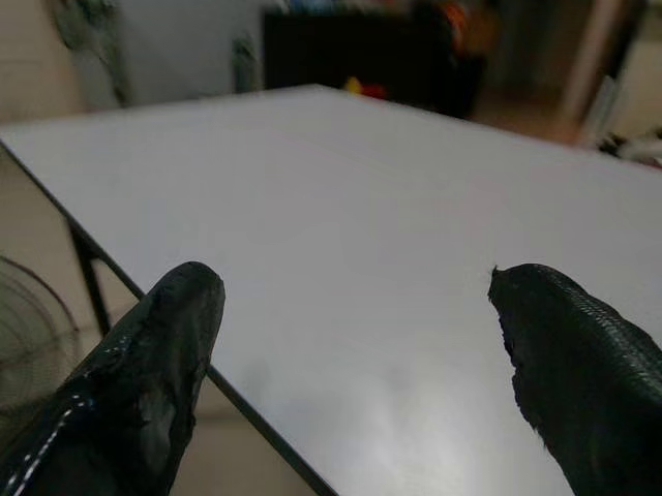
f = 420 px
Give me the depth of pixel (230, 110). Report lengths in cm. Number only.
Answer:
85.7
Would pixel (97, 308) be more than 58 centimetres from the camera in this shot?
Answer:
Yes
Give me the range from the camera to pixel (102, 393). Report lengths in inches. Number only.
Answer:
2.2
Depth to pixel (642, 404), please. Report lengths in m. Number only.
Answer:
0.063
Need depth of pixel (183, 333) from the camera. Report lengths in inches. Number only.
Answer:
3.0
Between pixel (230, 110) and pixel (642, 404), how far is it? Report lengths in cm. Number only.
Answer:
88.5
